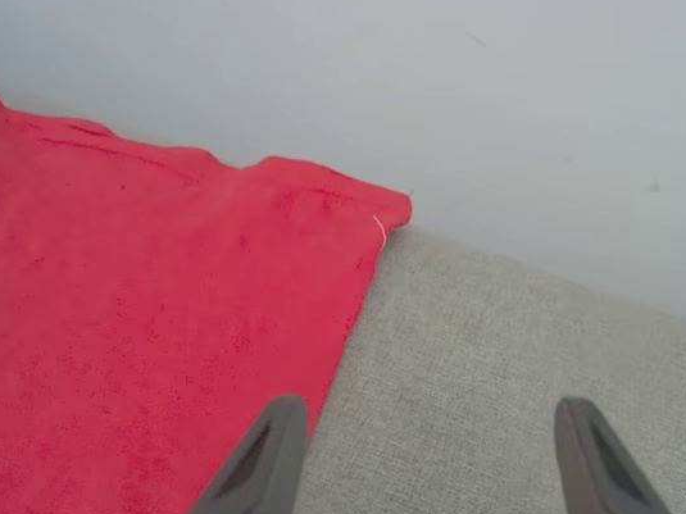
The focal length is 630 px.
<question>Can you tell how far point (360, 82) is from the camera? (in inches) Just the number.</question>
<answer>18.8</answer>
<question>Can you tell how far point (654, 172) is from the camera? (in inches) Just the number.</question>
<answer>17.0</answer>
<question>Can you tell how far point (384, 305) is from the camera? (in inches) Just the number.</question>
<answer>11.6</answer>
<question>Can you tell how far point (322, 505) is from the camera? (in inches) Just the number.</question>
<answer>8.8</answer>
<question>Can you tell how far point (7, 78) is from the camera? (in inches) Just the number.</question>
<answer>24.4</answer>
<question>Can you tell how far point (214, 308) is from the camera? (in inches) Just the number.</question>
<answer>11.1</answer>
